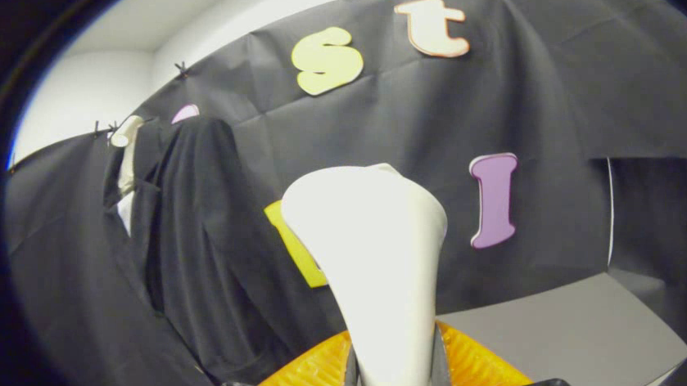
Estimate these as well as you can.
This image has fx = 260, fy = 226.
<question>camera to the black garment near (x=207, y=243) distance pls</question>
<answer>30.9 centimeters</answer>
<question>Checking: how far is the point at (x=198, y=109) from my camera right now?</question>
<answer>87.1 centimeters</answer>
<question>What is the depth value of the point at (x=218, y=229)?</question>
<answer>32.1 centimeters</answer>
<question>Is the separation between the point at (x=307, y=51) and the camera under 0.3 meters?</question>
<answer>no</answer>
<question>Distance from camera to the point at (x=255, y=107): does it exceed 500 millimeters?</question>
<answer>yes</answer>
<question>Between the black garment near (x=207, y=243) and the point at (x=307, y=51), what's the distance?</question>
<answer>71.7 centimeters</answer>
